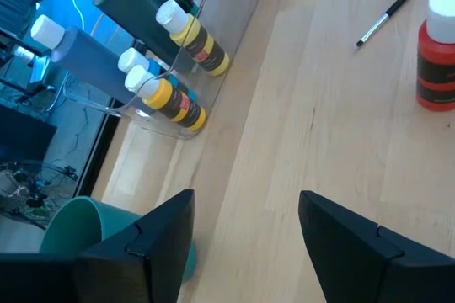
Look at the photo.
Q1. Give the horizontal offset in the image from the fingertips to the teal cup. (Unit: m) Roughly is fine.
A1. It's 0.12 meters left.

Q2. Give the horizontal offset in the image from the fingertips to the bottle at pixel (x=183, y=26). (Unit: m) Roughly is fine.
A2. It's 0.05 meters left.

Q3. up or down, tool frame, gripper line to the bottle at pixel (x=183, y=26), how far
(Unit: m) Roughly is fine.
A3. Shift 0.08 meters up to line up.

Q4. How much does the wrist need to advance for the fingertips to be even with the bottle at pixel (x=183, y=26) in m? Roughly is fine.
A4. That'd be 0.22 meters.

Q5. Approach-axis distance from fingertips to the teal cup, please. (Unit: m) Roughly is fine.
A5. 0.10 meters from the fingertips.

